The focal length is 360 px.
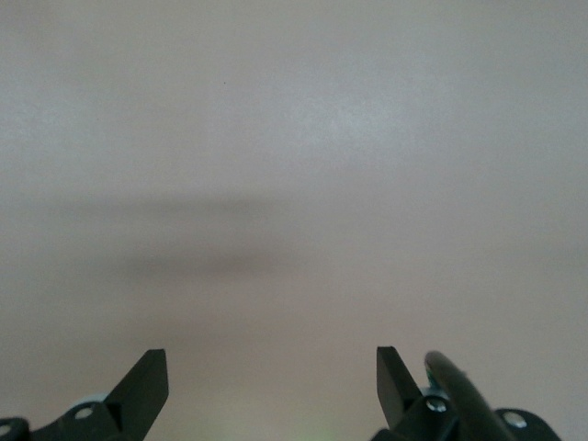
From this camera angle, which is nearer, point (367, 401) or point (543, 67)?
point (543, 67)

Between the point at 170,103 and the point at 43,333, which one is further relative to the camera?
the point at 43,333

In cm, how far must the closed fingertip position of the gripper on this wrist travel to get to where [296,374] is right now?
52.2

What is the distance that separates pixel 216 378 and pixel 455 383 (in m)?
0.596

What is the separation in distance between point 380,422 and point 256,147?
1.807 ft

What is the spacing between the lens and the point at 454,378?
0.123 m

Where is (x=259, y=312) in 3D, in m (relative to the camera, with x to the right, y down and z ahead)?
(-0.064, 0.157, 0.615)

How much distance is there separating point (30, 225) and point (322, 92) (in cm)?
51.7

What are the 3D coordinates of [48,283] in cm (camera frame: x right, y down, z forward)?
(-41.7, 10.4, 59.2)

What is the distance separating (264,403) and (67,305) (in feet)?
1.265

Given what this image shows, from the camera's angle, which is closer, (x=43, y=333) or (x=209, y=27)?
(x=209, y=27)

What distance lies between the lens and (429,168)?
578 mm

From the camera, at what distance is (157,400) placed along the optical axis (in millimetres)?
139

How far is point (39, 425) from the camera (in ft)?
2.089

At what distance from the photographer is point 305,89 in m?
0.550

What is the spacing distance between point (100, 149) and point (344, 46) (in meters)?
0.413

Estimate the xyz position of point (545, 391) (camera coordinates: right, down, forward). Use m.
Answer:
(0.467, 0.319, 0.661)

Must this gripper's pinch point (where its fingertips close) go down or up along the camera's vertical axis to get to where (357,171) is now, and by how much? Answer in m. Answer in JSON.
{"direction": "up", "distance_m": 0.142}

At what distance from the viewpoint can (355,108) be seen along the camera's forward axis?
55.8cm

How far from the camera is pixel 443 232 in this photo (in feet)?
1.965

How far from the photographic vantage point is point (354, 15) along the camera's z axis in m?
0.532

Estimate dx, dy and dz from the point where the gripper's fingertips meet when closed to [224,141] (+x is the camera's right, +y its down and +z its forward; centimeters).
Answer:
(-10.2, -18.6, 39.7)

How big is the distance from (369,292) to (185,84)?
1.487ft

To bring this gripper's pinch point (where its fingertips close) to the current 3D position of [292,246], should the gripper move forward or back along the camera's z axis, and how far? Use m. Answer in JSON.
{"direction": "forward", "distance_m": 0.432}

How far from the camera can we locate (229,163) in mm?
567
